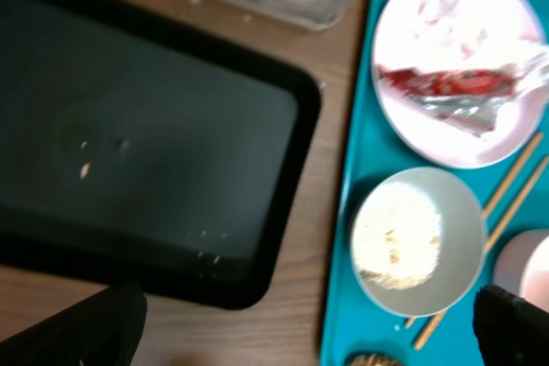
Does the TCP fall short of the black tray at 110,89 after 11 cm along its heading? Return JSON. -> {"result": true}
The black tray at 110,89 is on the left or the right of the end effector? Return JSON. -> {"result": "left"}
